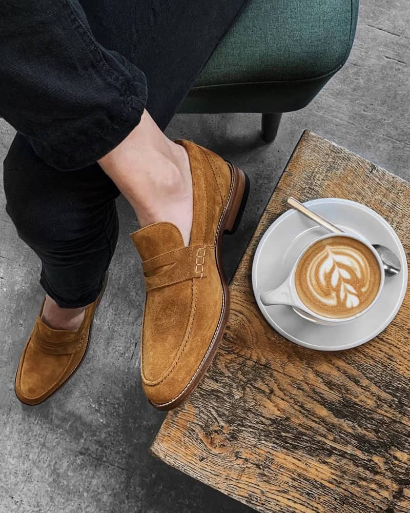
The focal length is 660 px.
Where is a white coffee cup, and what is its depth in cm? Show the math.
Location: (294, 298)
Edges: (265, 306), (382, 265)
Size in pixels = sqrt((382 - 265)**2 + (306 - 265)**2) = 124 px
True size ~ 11.6 cm
Depth = focal length * true size / size in pixels = 660 * 11.6 / 124 = 61.7 cm
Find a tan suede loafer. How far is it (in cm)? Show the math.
Location: (188, 282)
Edges: (161, 409), (212, 153)
Size in pixels = sqrt((212 - 161)**2 + (409 - 153)**2) = 261 px
True size ~ 27.2 cm
Depth = focal length * true size / size in pixels = 660 * 27.2 / 261 = 68.8 cm
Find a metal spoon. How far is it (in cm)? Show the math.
Location: (382, 250)
Edges: (287, 199), (400, 269)
Size in pixels = sqrt((400 - 287)**2 + (269 - 199)**2) = 133 px
True size ~ 13.3 cm
Depth = focal length * true size / size in pixels = 660 * 13.3 / 133 = 66.0 cm
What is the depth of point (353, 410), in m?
0.679
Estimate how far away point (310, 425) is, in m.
0.680
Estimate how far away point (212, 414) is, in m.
0.690
